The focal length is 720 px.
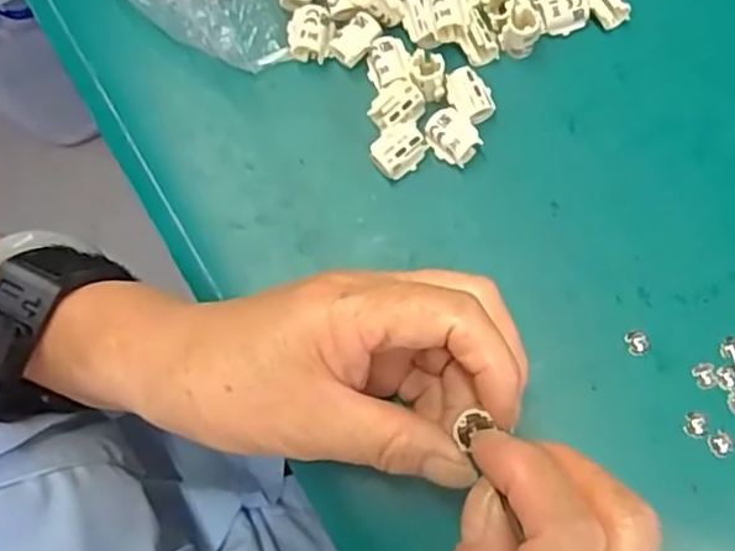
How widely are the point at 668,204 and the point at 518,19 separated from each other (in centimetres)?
10.3

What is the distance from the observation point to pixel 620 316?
290mm

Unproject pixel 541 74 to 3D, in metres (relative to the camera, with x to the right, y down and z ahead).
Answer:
(0.080, -0.092, 0.324)

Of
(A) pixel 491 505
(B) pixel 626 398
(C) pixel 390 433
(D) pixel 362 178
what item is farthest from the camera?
(D) pixel 362 178

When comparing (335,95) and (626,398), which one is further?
(335,95)

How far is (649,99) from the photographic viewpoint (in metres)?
0.313

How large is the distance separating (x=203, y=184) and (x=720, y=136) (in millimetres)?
228

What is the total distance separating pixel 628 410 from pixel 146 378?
180mm

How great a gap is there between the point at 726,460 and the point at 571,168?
137 millimetres

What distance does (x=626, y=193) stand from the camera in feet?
0.993

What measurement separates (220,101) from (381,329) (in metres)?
0.155

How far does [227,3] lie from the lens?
334 millimetres

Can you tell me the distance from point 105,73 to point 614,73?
229mm

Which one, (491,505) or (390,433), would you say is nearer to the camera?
(491,505)

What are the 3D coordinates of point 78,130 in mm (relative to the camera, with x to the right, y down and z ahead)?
(-421, -215, 1145)

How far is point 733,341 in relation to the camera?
28.2cm

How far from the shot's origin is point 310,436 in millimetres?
237

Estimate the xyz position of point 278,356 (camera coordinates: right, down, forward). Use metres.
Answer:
(-0.027, 0.025, 0.234)

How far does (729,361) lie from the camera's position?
28.1 centimetres

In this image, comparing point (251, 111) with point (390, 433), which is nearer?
point (390, 433)

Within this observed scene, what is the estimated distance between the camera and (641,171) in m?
0.304

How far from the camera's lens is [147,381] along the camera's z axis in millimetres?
252

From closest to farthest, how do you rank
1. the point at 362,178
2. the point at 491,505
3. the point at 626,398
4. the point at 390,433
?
the point at 491,505 < the point at 390,433 < the point at 626,398 < the point at 362,178
